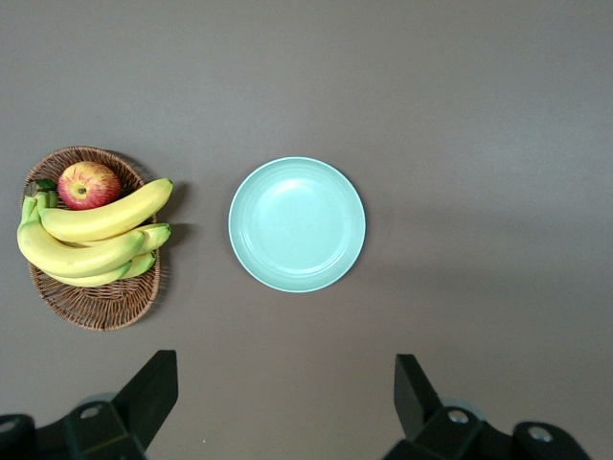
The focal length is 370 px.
What is the up/down distance the TCP must travel in the tool frame to align with the mint-green plate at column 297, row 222? No need to be exact.
4cm up
what's the forward distance to the mint-green plate from the fingertips along the gripper's pointing direction
No need to be exact.
40cm
